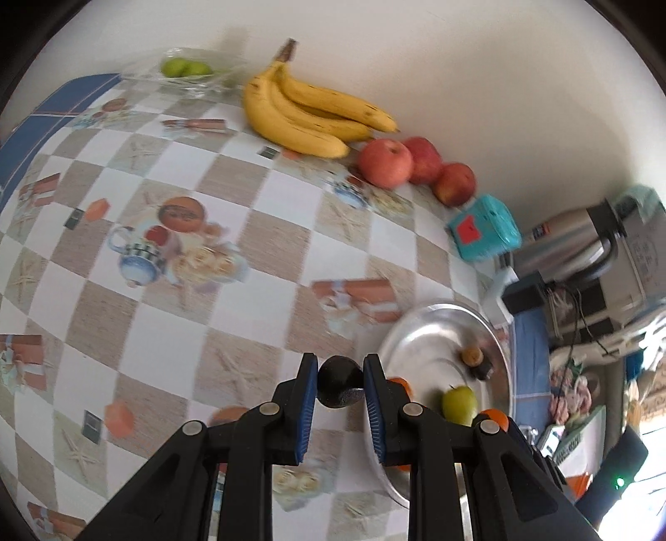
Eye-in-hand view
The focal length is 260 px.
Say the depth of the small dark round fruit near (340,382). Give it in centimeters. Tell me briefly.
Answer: Roughly 11.3 centimetres.
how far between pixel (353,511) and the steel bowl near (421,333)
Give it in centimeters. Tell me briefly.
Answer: Looks like 20.0 centimetres.
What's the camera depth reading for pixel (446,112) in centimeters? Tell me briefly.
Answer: Roughly 32.2 centimetres.
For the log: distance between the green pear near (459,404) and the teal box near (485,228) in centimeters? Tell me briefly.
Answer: About 23.4 centimetres, straight-line.
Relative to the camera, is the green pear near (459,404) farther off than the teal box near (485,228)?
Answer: no
